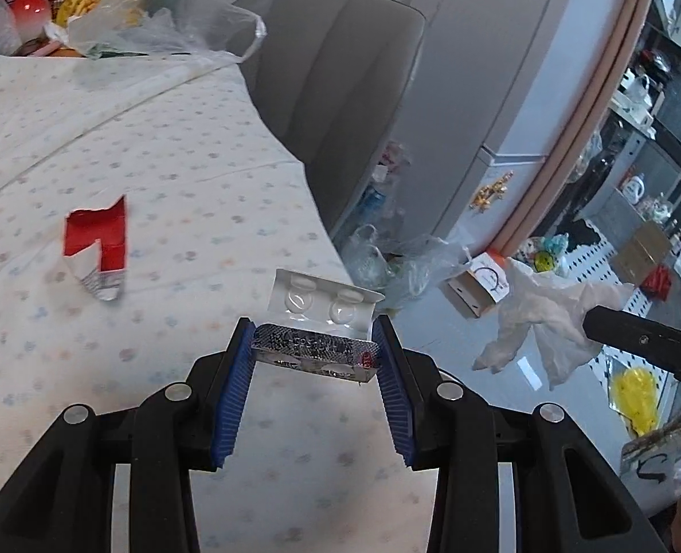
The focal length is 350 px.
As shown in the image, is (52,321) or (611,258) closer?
(52,321)

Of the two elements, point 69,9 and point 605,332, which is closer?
point 605,332

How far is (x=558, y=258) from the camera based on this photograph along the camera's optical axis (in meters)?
1.485

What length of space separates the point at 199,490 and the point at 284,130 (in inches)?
28.17

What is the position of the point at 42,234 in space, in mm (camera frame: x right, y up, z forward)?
(-205, 23, 178)

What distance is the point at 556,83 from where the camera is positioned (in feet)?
2.527

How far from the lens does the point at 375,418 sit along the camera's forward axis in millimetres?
183

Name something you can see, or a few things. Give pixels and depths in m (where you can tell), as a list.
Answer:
- table [26,146]: 0.194 m
- fridge [530,43]: 0.665 m
- worktop [175,146]: 0.278 m
- torn red wrapper [98,249]

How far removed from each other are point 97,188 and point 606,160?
205.8 centimetres

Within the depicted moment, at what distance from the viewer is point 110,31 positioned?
24.3cm

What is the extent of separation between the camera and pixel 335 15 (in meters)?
0.570

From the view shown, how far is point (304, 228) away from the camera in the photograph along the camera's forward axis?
0.857ft

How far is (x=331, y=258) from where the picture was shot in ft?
0.820

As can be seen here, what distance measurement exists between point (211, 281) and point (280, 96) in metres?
0.605

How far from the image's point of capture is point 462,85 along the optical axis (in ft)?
2.905

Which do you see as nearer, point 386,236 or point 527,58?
point 527,58

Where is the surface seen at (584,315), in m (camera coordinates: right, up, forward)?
(0.137, -0.026, 0.162)

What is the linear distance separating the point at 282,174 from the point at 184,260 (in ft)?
0.419
